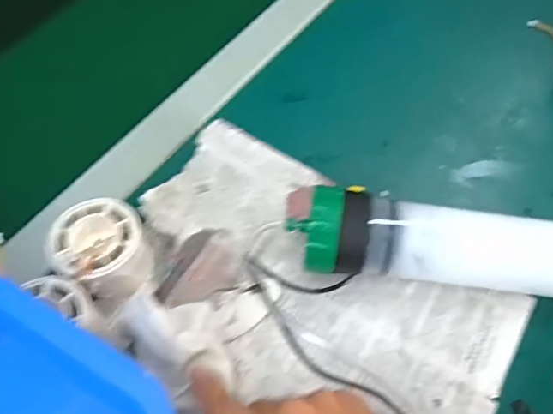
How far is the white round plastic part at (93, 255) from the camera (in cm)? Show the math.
Edges: (44, 249), (152, 249)
Actual size: about 7.3 cm
Size in pixels = 152 - 44 = 108 px
Focal length: about 530 px
Distance from the camera = focal length * actual size / size in pixels = 530 * 7.3 / 108 = 35.8 cm
